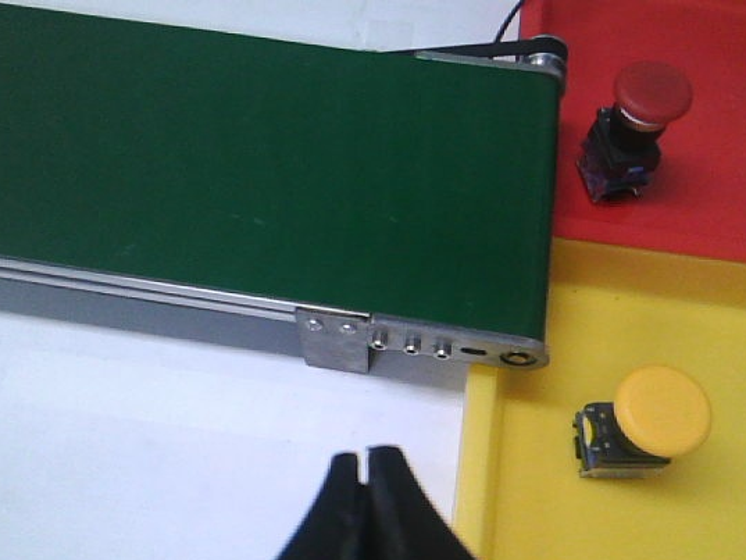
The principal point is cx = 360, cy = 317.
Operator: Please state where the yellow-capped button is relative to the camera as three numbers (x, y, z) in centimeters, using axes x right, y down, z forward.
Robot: 12.1, 3.7, 27.5
